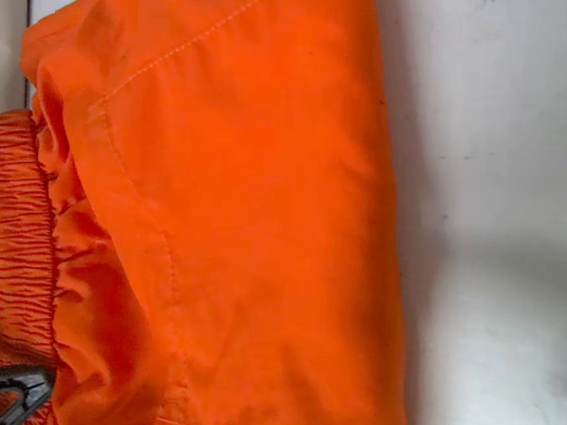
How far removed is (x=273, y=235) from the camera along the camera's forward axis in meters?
0.149

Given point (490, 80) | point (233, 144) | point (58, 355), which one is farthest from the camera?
point (58, 355)

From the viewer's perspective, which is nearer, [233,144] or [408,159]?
[408,159]

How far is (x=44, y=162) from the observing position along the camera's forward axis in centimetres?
26.8

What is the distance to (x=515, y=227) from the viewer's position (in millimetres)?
107

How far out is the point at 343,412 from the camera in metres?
0.132

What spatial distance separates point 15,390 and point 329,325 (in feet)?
0.645

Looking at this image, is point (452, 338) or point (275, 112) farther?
point (275, 112)

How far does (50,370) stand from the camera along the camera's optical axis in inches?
10.55

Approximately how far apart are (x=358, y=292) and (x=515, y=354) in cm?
4.5

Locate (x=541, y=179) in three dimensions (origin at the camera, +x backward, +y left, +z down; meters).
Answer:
(-0.102, -0.066, -0.008)

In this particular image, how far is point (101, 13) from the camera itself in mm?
224

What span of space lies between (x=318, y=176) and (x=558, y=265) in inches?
2.79

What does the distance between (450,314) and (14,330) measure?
25.4cm

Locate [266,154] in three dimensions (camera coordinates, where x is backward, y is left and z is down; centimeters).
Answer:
(-14.9, 0.4, -1.8)

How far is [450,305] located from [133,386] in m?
0.172

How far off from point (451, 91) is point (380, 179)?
1.25 inches

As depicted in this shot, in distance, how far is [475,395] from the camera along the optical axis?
0.117 m

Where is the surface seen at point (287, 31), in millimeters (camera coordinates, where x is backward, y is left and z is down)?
(-137, -2, -52)

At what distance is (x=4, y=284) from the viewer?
0.282 m

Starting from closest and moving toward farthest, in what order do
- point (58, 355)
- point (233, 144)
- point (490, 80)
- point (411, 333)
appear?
point (490, 80), point (411, 333), point (233, 144), point (58, 355)

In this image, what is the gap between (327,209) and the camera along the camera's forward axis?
0.431ft
